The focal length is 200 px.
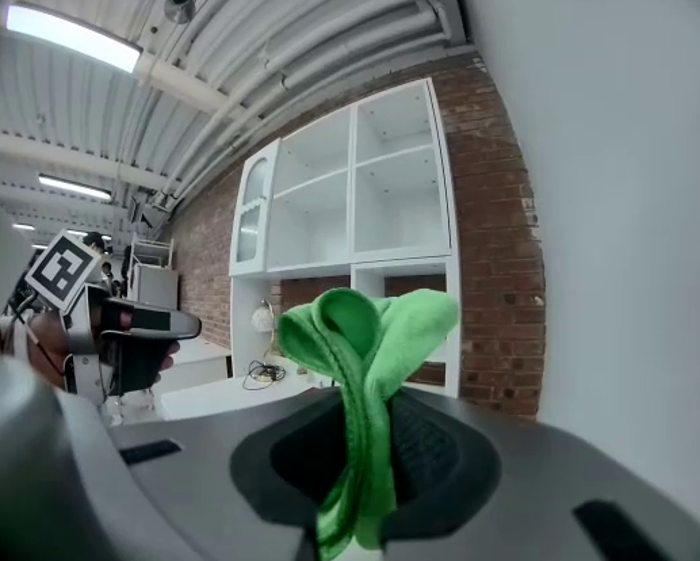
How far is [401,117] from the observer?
69.1 cm

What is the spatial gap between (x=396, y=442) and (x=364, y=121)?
944 millimetres

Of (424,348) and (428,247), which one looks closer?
(424,348)

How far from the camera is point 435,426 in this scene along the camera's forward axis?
0.062 m

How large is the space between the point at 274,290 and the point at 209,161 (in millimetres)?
1804

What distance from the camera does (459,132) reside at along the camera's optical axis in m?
0.727

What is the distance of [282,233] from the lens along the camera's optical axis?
0.894m

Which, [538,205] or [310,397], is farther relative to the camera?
[538,205]

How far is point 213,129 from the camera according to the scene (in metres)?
1.363

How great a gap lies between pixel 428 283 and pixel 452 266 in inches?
12.87

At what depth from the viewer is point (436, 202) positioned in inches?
28.11

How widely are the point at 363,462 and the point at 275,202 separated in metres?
0.954

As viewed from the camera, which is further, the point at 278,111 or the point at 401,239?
the point at 278,111

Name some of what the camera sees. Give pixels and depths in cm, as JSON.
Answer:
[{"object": "cloth", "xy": [364, 347], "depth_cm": 10.1}]

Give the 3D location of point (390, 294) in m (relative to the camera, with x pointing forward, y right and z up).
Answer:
(0.847, 0.171, -0.060)

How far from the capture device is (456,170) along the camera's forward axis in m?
0.731

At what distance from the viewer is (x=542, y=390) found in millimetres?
491

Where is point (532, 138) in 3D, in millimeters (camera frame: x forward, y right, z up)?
(478, 636, 518)
